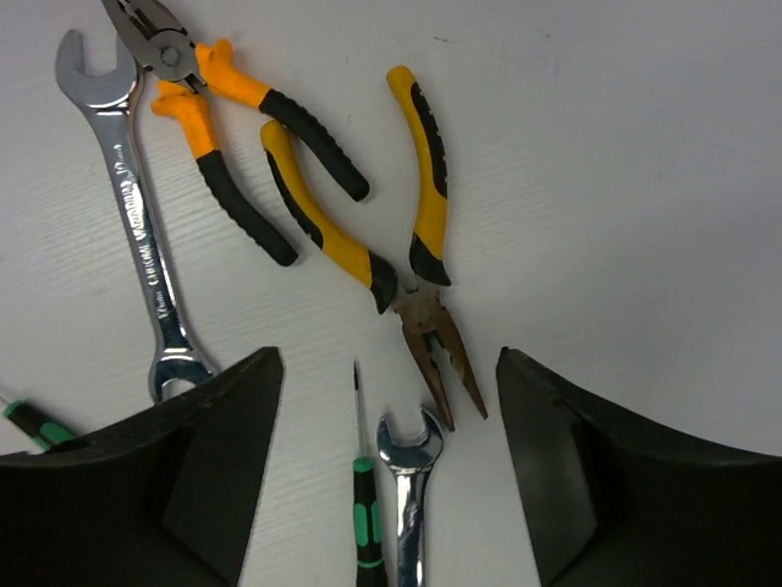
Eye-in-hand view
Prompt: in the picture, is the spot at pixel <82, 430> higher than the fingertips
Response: No.

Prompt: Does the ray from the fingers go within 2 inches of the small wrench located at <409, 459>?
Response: No

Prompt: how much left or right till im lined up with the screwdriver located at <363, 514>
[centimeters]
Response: The arm's lateral step to align the jaws with the screwdriver located at <363, 514> is 1.1 centimeters left.

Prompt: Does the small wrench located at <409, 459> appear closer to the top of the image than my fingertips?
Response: No.

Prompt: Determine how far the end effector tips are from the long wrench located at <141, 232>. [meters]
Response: From the fingertips, the distance to the long wrench located at <141, 232> comes to 0.146 meters.

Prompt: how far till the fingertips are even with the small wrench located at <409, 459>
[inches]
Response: Along the tool axis, the small wrench located at <409, 459> sits beyond the tool tip by 0.3 inches.

